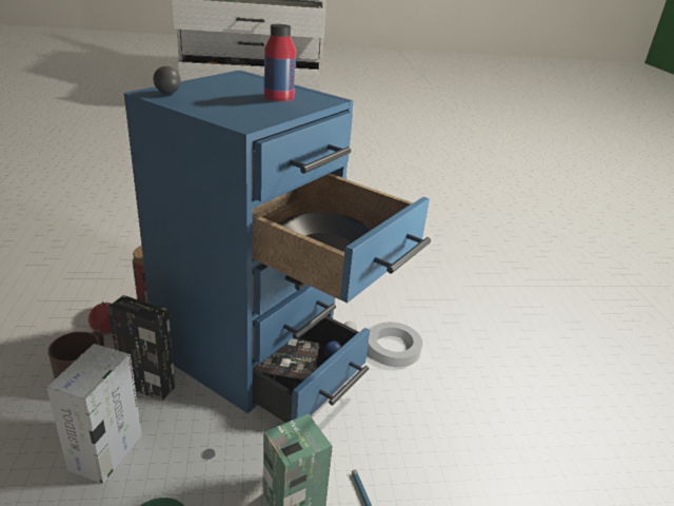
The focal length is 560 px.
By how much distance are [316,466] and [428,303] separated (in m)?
0.606

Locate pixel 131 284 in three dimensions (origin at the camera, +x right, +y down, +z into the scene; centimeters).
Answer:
(-46.4, 7.0, 125.2)

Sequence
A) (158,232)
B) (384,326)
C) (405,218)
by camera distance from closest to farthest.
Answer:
(405,218) → (158,232) → (384,326)

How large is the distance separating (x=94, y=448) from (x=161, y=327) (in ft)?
0.667

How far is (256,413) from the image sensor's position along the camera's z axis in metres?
0.954

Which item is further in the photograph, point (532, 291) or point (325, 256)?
point (532, 291)

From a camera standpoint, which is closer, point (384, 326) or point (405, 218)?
point (405, 218)

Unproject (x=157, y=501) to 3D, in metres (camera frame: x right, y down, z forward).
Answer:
(-0.257, 0.355, 0.795)

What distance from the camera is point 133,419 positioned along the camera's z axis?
859mm

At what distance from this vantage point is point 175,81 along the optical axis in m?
0.811

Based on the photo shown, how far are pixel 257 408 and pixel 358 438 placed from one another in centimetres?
18.2

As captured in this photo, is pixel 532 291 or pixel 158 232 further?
pixel 532 291

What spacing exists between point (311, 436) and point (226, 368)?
0.241 m

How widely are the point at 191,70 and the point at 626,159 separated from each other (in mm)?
1772

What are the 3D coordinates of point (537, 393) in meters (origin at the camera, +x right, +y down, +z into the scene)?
(0.379, 0.266, 1.050)

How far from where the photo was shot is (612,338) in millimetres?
1216

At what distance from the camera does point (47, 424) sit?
0.901 metres

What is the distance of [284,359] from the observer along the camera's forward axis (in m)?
1.001

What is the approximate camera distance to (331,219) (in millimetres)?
898

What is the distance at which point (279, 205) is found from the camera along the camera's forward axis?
0.957 meters

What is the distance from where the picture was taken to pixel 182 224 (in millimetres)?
853

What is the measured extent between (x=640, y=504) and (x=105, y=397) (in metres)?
0.817

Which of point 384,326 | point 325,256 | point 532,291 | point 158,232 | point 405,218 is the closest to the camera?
point 325,256
